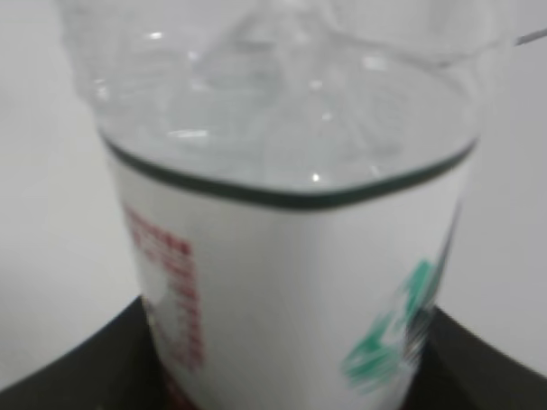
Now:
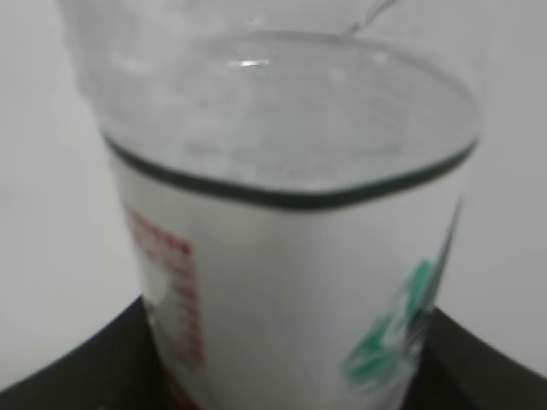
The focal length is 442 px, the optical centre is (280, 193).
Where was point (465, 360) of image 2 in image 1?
on the gripper
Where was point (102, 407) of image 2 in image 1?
on the gripper
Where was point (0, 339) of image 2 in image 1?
[5, 254]
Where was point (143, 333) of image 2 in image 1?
on the gripper
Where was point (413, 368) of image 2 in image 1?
on the gripper
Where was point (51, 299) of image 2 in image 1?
[59, 231]
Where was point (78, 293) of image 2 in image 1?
[83, 235]
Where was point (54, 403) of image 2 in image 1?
on the gripper
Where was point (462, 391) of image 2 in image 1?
on the gripper
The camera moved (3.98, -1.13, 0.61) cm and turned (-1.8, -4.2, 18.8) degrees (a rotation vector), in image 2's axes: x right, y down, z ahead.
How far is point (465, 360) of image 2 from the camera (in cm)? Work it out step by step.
In image 1: it moves with the camera, so can't triangulate
Estimated depth ≈ 7.2 cm
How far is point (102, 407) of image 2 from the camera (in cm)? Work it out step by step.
In image 1: it moves with the camera, so can't triangulate
Estimated depth ≈ 6.1 cm
